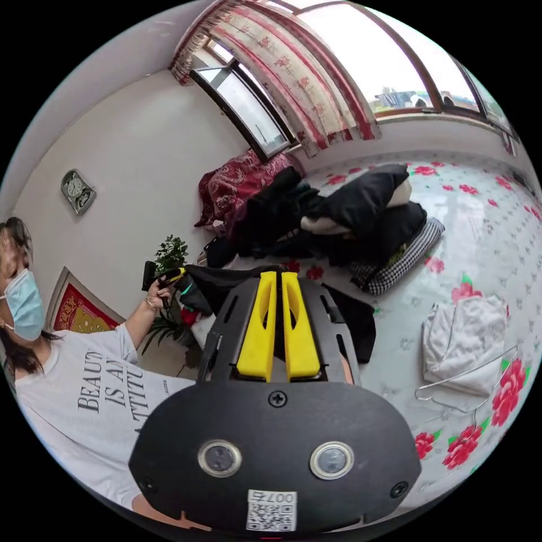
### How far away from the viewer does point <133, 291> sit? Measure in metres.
Approximately 1.368 metres

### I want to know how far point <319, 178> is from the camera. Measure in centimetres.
Approximately 152.6 centimetres

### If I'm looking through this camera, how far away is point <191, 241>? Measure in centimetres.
Approximately 175.9 centimetres

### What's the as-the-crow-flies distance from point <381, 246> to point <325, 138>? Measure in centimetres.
Approximately 161.6 centimetres

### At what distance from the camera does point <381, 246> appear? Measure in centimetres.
Approximately 42.4 centimetres

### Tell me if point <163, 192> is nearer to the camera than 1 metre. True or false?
False

